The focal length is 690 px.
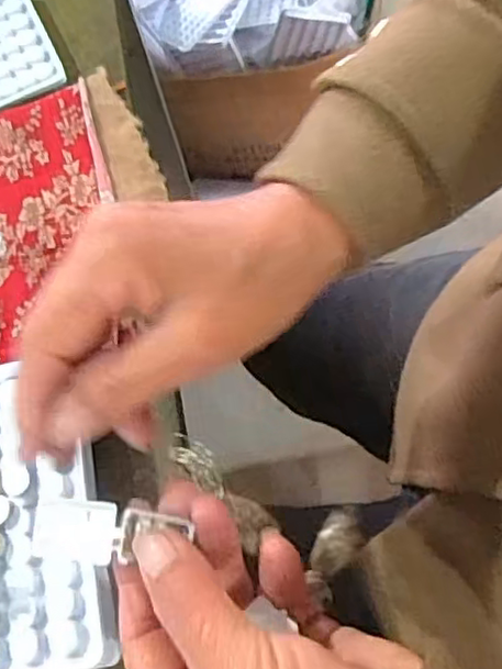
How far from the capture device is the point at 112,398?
23.2 centimetres

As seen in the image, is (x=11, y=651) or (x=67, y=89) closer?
(x=11, y=651)

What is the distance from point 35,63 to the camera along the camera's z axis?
1.336 ft

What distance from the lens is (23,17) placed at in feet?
1.376

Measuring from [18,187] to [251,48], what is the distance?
0.618 meters

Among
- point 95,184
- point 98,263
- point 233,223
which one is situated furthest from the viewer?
point 95,184

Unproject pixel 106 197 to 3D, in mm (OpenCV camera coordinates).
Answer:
(-77, -73, 360)

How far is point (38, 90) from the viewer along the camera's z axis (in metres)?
0.397

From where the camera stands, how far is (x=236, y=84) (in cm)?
92.8

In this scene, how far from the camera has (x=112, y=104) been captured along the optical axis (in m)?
0.382

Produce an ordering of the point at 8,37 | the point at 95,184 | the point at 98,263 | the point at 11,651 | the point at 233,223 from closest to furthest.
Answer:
the point at 98,263, the point at 233,223, the point at 11,651, the point at 95,184, the point at 8,37

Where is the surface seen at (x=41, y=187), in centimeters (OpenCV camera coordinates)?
(-11.6, -8.2, 37.1)

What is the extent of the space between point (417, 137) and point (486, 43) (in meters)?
0.044

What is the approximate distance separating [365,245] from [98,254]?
4.06 inches

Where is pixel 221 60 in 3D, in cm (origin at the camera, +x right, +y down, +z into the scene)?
(-4.0, -36.9, 90.4)

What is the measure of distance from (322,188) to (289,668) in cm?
15.6

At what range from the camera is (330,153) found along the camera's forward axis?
0.257 meters

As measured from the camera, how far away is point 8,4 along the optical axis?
16.67 inches

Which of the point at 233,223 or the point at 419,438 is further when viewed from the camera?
the point at 419,438

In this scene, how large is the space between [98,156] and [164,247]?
0.169 meters

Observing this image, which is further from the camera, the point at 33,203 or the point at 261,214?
the point at 33,203

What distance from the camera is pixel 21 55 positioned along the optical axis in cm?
41.0

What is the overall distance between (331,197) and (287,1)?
2.434ft
